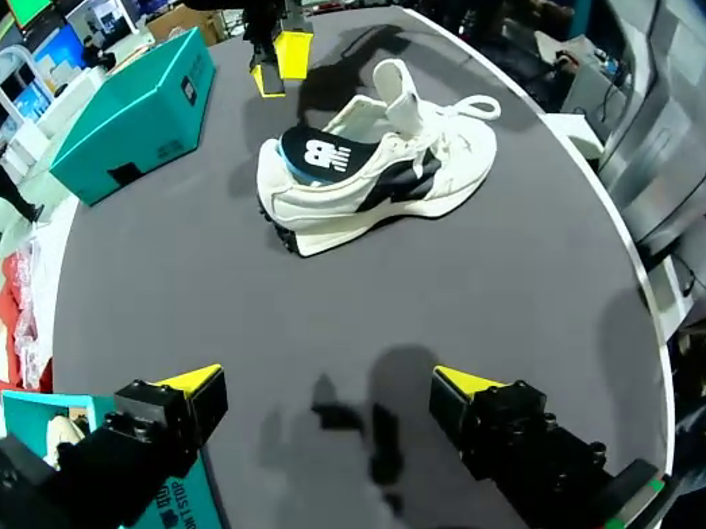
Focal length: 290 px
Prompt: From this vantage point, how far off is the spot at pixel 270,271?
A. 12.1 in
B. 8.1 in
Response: A

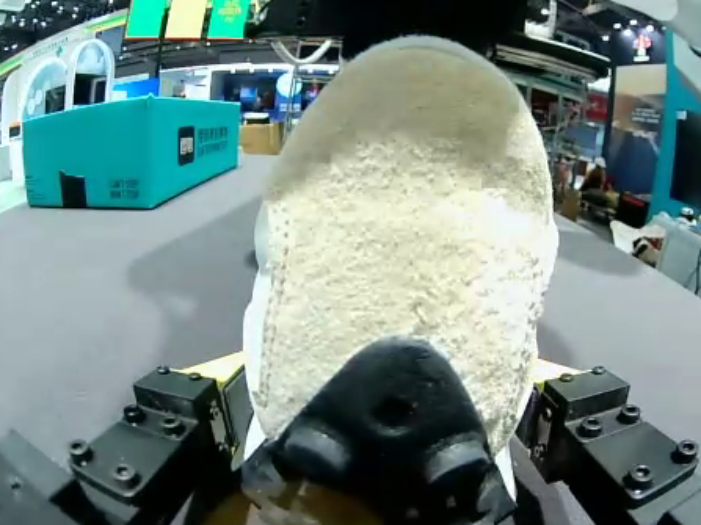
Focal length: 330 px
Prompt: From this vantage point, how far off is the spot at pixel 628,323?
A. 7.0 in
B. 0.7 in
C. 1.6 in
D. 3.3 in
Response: A

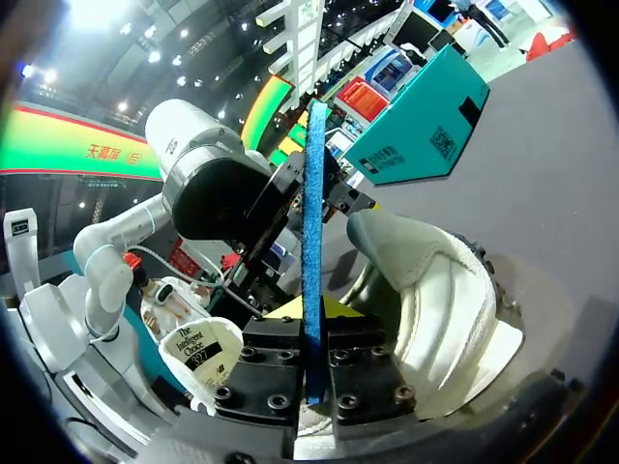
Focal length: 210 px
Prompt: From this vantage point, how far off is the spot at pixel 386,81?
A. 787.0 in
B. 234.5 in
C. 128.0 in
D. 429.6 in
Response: B

